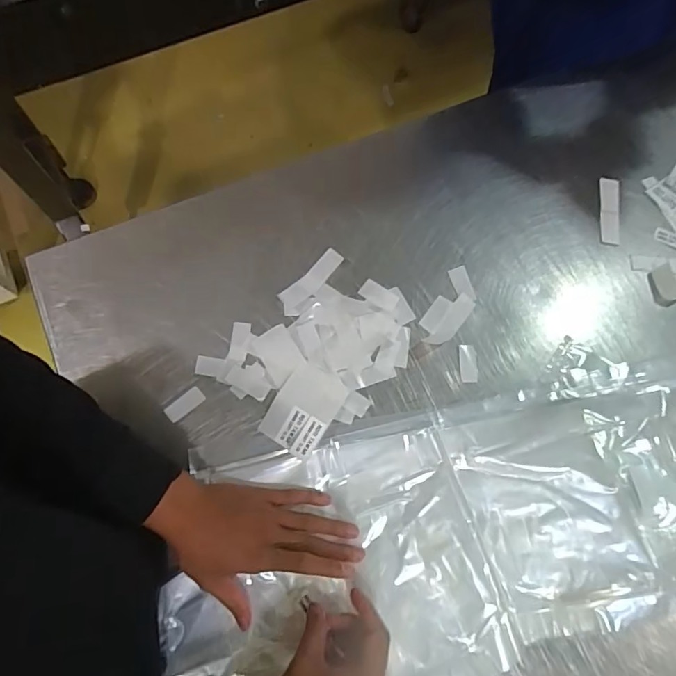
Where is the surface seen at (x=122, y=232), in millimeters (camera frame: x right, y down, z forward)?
(-252, -123, 557)

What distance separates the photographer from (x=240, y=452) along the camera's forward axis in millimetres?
491

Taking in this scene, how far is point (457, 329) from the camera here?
536 millimetres

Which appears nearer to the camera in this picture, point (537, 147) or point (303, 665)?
point (303, 665)

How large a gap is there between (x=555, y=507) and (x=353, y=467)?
0.201m

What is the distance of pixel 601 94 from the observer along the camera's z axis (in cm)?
61.3

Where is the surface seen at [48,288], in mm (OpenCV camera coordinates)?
(-323, -55, 531)

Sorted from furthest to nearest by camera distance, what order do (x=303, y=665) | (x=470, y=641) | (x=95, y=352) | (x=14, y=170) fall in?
(x=14, y=170) → (x=95, y=352) → (x=470, y=641) → (x=303, y=665)

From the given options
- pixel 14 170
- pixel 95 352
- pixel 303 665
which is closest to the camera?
pixel 303 665

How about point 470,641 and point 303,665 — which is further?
point 470,641

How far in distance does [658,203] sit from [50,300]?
729mm

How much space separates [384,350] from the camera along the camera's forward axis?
0.526 m

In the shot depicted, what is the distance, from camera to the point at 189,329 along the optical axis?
1.713 feet

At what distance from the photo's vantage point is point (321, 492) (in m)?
0.471

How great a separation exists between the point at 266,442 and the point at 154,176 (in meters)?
1.476

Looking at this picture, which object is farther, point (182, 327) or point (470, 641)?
point (182, 327)

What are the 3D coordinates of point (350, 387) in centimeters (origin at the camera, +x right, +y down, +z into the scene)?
(1.3, 5.3, 51.2)

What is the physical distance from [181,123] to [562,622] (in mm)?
1609

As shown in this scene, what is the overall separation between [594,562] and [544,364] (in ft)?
0.658

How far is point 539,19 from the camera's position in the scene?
0.597m

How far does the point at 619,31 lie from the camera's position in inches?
21.45

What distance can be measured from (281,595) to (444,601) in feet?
0.498

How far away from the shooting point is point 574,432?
1.589 ft
